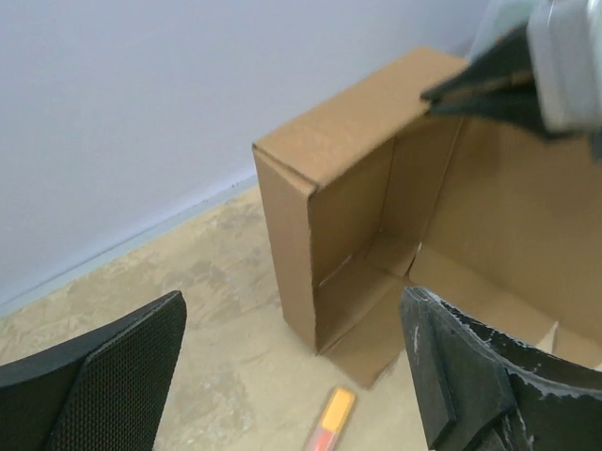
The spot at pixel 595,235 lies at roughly 350 mm from the camera.
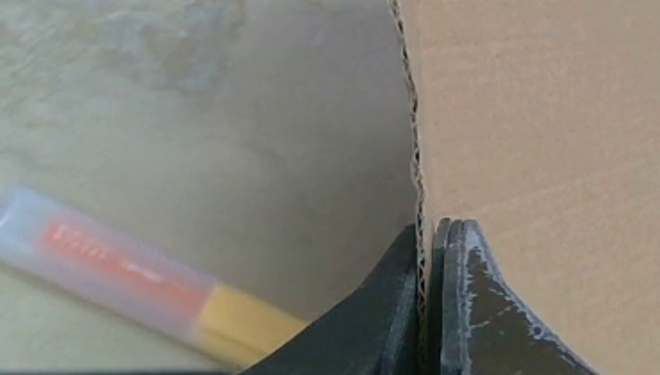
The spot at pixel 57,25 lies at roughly 300 mm from the camera.
